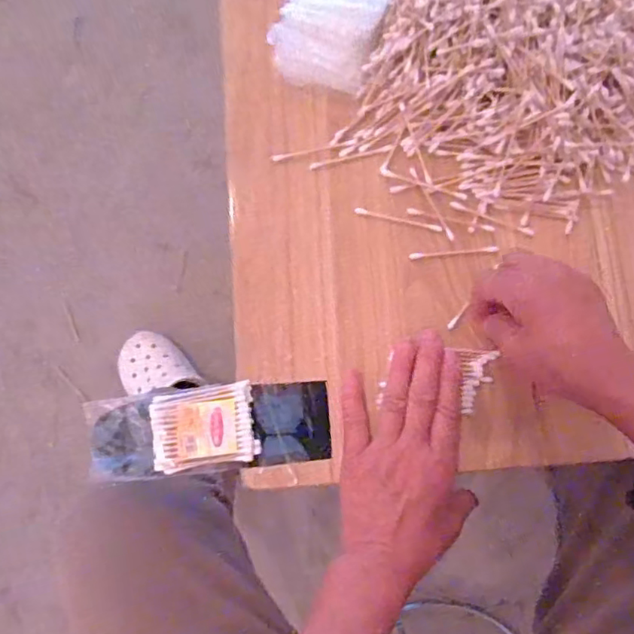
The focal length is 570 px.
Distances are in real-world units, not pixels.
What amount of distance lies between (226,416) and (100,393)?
620 mm

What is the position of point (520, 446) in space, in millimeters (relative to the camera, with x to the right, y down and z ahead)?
(156, 100, 413)

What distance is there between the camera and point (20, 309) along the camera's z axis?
1036mm

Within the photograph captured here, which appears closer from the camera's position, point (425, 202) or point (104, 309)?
point (425, 202)

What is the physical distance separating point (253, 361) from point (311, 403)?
5.5 cm

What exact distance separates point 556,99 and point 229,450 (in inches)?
14.52

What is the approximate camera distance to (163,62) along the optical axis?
114.1 cm

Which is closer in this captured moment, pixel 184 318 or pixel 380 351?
pixel 380 351

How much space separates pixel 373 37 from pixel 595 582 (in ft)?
1.574

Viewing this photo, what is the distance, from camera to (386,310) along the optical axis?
0.455 meters

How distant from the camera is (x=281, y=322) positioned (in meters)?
0.457

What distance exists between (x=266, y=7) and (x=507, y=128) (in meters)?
0.234

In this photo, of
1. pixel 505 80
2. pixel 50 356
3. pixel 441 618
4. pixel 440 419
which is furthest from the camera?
pixel 50 356

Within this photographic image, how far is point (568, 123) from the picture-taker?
0.457 metres

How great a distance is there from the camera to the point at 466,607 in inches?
32.04

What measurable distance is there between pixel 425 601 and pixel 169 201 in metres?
0.790

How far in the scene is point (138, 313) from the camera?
1.013m

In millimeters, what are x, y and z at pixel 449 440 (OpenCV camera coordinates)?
(98, 92, 404)

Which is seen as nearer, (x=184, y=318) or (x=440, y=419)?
(x=440, y=419)

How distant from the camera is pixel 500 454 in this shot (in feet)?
1.356

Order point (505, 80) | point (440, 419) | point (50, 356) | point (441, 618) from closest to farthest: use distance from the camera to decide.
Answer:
point (440, 419), point (505, 80), point (441, 618), point (50, 356)

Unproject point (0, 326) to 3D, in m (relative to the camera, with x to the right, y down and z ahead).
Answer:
(-0.519, 0.026, 1.026)

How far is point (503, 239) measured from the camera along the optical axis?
0.462 metres
